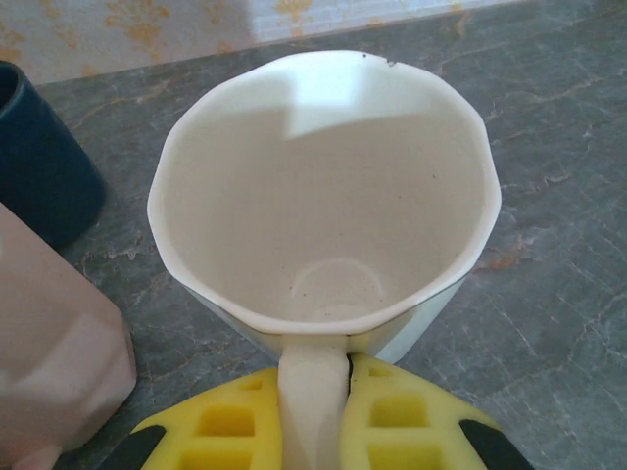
Q: Describe the move, relative to the hand, that would put the fingertips at the dark blue mug @ x=51, y=183. In m, please.
A: left 0.149, up 0.005 and forward 0.136
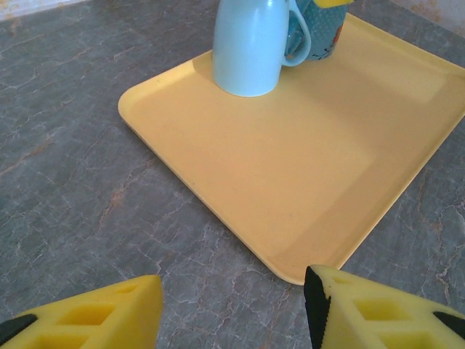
Q: Describe the move, relative to the hand, that would put the fingertips at the light blue mug @ x=251, y=27. In m, please.
A: right 0.016, up 0.081 and forward 0.234
